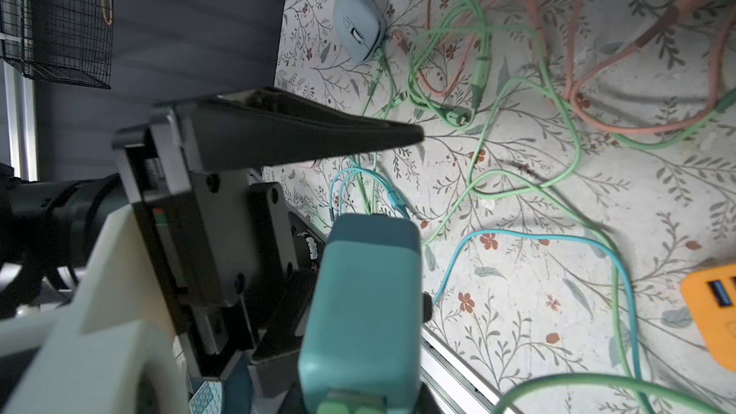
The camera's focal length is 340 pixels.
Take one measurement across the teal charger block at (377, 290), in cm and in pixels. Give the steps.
Actual span ≈ 4.4 cm
Opposite edges: (354, 393), (394, 218)
Span in the image = √((394 − 354)² + (393 − 218)²) = 180 px
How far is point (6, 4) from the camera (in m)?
0.472
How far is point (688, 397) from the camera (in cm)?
20.8
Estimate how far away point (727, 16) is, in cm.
19.4
